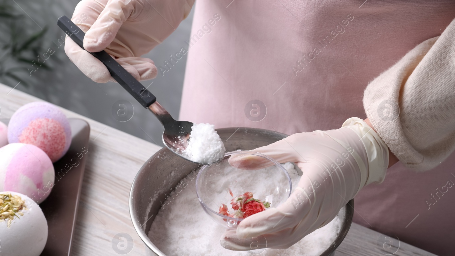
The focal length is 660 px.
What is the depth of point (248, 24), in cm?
74.8
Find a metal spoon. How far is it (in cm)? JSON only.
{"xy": [137, 92], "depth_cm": 65.1}
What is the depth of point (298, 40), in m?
0.712
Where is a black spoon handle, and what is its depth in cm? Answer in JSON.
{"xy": [109, 64], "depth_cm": 67.3}
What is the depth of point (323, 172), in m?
0.616
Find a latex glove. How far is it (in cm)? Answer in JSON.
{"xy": [316, 183], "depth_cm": 61.0}
